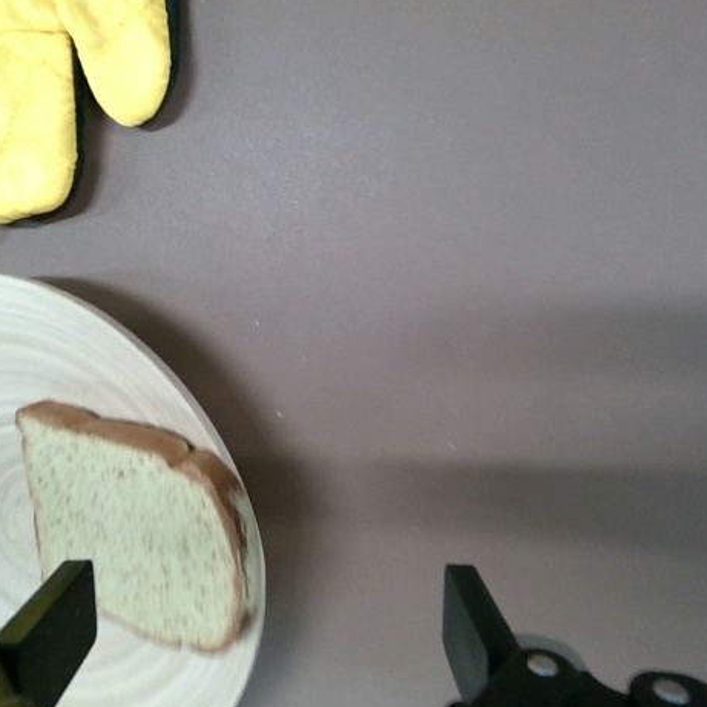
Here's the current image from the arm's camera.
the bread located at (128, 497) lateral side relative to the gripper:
left
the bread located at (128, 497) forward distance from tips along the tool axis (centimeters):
11
